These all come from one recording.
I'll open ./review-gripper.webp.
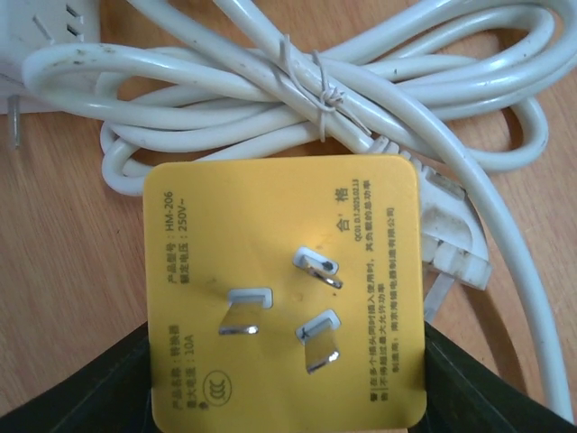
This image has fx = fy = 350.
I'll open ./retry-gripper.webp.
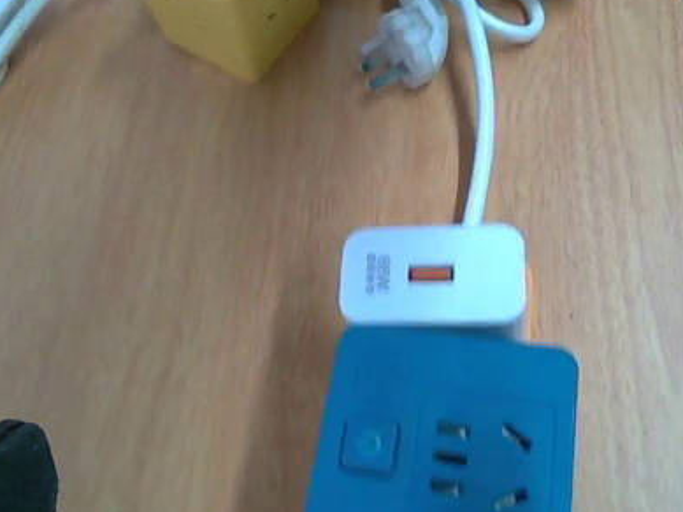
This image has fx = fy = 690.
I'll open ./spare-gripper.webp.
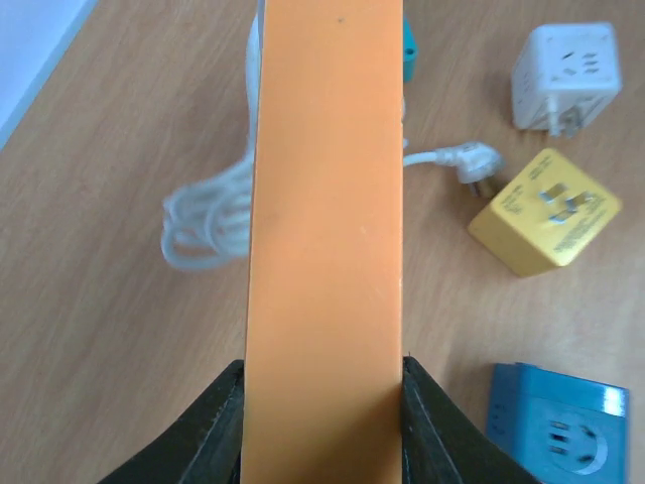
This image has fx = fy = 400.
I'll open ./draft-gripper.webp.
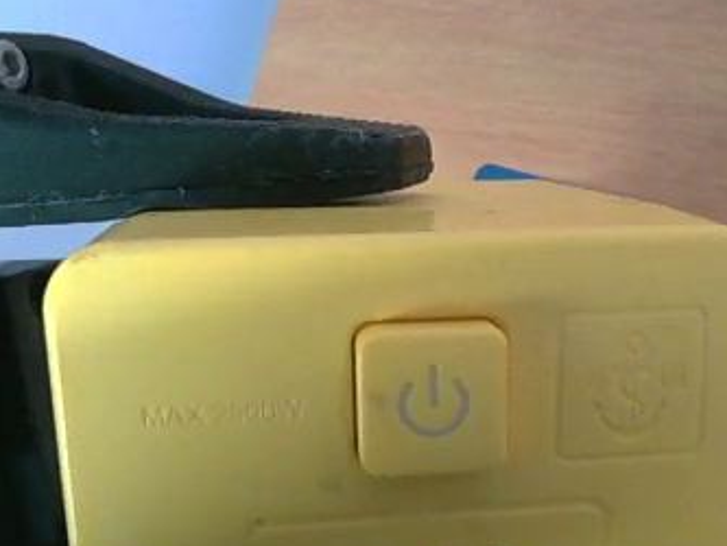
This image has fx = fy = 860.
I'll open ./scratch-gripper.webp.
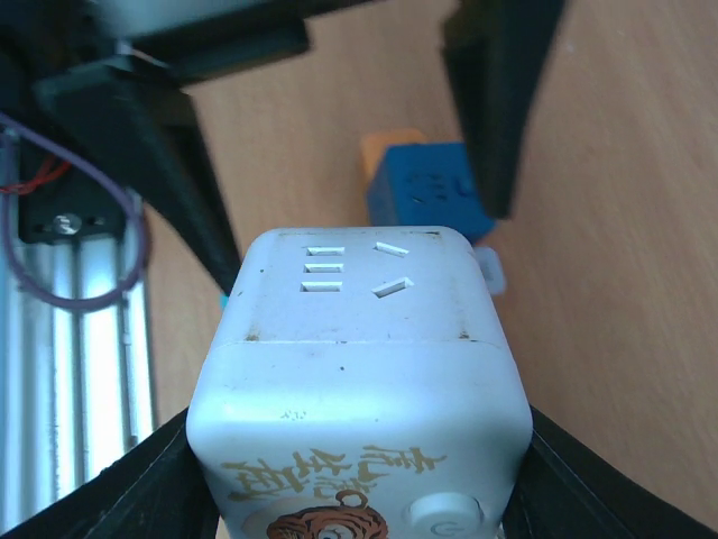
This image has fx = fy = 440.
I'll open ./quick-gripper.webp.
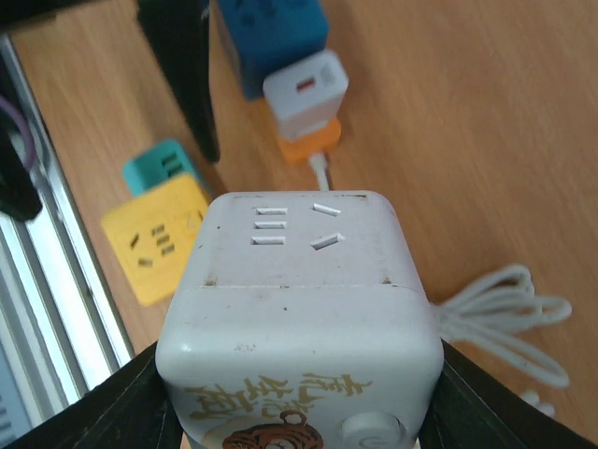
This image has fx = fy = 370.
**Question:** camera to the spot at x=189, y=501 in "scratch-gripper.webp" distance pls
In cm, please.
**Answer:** 7.4 cm

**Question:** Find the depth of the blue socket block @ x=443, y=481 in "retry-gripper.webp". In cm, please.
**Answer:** 15.6 cm

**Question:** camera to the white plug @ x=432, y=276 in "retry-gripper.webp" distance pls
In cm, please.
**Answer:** 18.4 cm

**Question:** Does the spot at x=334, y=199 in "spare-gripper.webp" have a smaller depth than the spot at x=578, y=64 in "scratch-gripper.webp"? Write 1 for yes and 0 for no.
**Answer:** 1

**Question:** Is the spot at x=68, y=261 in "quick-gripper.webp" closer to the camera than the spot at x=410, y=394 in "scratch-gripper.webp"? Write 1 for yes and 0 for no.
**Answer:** 0

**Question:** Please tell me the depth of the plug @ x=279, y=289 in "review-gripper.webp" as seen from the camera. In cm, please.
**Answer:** 7.2 cm

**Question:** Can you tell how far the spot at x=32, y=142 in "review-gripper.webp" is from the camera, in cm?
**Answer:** 14.2 cm

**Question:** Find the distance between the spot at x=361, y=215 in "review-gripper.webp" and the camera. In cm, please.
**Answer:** 7.2 cm

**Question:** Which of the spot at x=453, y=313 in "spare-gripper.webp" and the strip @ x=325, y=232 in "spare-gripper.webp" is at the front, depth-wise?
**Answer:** the strip @ x=325, y=232 in "spare-gripper.webp"

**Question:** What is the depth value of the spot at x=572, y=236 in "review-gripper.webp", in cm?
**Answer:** 12.8 cm

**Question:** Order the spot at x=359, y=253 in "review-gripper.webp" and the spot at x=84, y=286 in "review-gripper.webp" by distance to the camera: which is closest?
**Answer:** the spot at x=359, y=253 in "review-gripper.webp"

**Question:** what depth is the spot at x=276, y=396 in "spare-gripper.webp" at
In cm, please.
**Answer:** 7.6 cm

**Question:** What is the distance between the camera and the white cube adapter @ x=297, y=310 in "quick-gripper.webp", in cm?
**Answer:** 7.2 cm

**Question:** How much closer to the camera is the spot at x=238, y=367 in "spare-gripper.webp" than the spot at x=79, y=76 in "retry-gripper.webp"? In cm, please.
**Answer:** 25.6 cm

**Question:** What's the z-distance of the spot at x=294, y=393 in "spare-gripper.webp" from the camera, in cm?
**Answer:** 7.6 cm

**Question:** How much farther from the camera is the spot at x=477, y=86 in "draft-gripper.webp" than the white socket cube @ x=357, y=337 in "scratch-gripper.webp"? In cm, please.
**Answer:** 34.7 cm

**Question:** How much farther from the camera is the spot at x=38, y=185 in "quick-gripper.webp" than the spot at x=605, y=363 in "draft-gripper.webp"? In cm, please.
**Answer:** 23.1 cm

